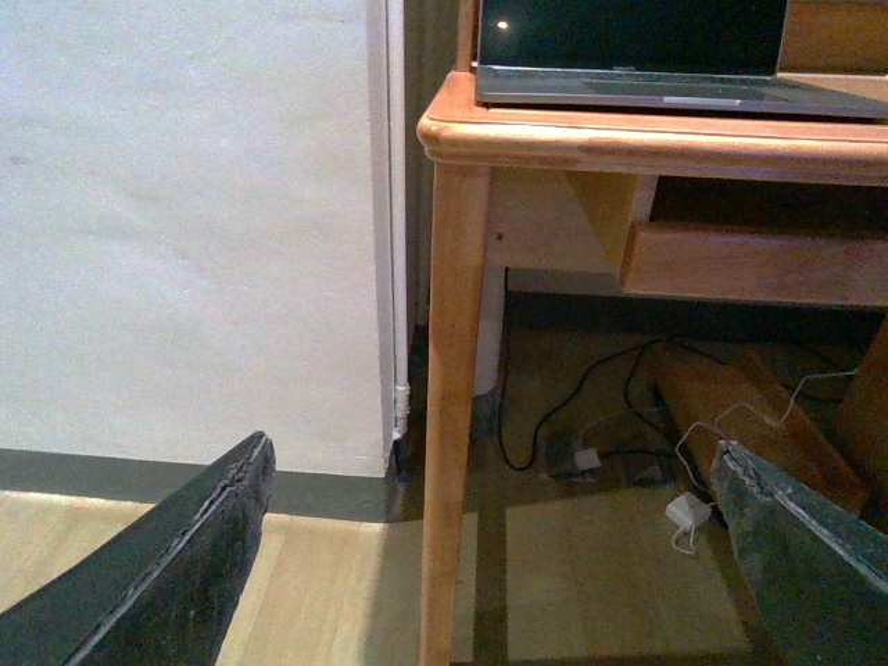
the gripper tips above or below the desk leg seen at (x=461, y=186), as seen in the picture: below
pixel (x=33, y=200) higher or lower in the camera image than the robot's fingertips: higher
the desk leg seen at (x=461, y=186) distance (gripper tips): 29 centimetres
